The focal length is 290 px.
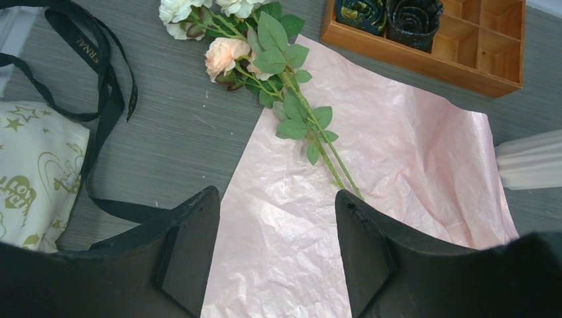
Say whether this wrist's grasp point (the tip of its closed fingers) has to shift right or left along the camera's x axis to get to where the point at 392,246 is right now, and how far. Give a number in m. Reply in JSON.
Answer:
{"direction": "right", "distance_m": 0.032}

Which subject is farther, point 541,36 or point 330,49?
point 541,36

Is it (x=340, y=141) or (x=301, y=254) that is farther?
(x=340, y=141)

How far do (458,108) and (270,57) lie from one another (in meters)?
0.26

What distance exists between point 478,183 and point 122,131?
48.2 cm

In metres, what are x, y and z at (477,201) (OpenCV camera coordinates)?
(0.270, 0.055, 0.388)

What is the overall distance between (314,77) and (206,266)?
1.246 ft

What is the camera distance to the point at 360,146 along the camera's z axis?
17.55 inches

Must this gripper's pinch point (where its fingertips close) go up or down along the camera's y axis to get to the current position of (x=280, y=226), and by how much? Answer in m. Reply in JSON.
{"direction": "down", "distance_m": 0.074}

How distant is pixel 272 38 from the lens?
36.4cm

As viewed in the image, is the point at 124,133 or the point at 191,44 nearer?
the point at 124,133

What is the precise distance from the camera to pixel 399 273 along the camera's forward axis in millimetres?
70

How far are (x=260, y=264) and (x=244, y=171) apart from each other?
12.7 cm

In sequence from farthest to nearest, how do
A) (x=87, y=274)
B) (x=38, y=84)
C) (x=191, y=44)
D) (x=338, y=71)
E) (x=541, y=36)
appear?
(x=541, y=36)
(x=338, y=71)
(x=191, y=44)
(x=38, y=84)
(x=87, y=274)

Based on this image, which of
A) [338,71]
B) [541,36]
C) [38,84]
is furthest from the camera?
[541,36]

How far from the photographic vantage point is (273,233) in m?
0.40

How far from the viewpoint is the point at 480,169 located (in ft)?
1.23

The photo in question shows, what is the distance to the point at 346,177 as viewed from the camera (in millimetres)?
432

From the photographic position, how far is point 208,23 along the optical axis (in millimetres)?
388

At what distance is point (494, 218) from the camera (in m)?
0.38

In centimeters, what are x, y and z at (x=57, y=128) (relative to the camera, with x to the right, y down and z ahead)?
(-25.1, -3.6, 31.8)

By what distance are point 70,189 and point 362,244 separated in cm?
34.6

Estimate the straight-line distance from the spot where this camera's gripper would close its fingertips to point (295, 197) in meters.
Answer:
0.27

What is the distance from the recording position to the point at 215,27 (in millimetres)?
389

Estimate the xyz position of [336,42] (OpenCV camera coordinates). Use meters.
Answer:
(0.089, -0.189, 0.457)

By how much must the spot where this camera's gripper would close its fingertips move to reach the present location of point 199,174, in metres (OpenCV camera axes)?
(-0.108, 0.001, 0.242)

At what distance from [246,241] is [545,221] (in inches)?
20.46
